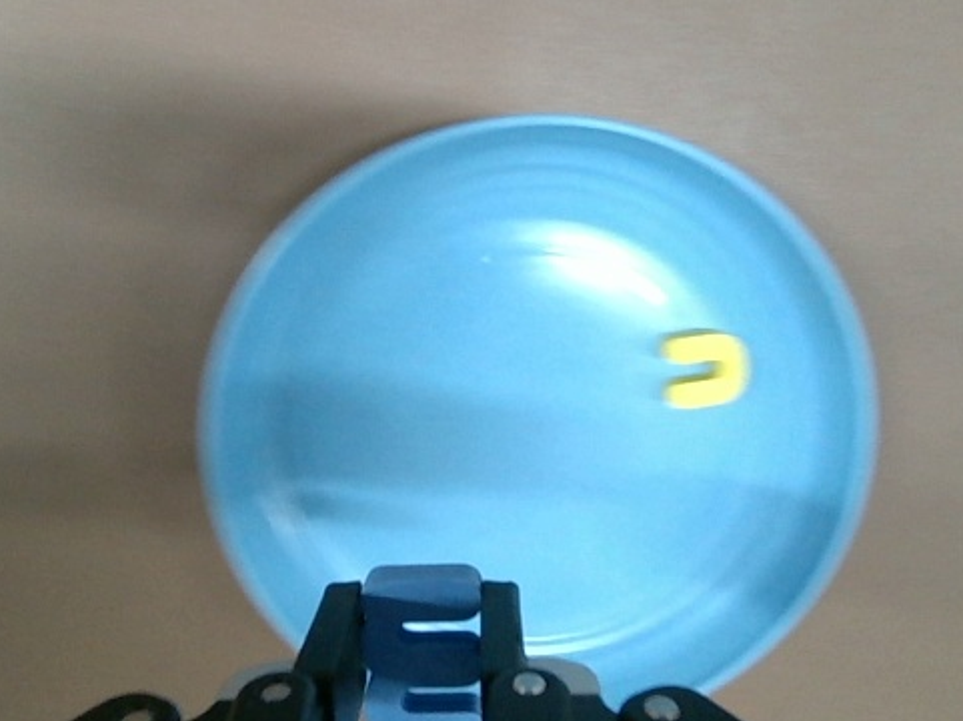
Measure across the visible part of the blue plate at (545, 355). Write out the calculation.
Physical size ≈ 19.7 cm
Edges: (214, 338), (874, 460)
Apparent size = √((874 − 214)² + (460 − 338)²) = 671 px
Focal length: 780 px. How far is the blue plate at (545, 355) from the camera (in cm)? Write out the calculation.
Distance = focal length × physical size / apparent size = 780 × 19.7 / 671 = 22.9 cm
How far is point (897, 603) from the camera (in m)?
0.27
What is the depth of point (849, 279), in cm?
24.3
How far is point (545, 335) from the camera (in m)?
0.24
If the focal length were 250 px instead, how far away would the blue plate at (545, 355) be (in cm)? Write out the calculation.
Distance = focal length × physical size / apparent size = 250 × 19.7 / 671 = 7.3 cm
